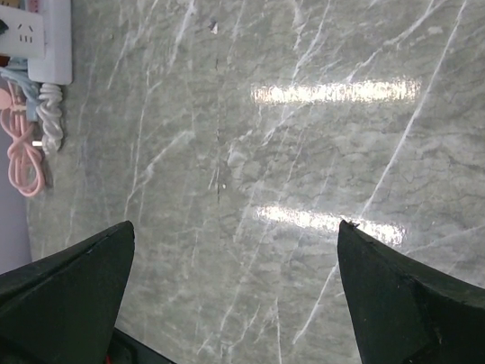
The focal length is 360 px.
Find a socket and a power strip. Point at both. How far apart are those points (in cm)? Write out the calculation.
Socket: pixel (22, 40), depth: about 47.1 cm
Power strip: pixel (52, 68), depth: about 49.8 cm
Gap in the image plane: about 3.9 cm
Depth gap = 49.8 - 47.1 = 2.7 cm
Total distance = sqrt(gap in the image plane^2 + depth gap^2) = sqrt(3.9^2 + 2.7^2) = 4.7 cm
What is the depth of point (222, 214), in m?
0.385
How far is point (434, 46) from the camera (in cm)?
24.4
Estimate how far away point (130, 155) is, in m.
0.466
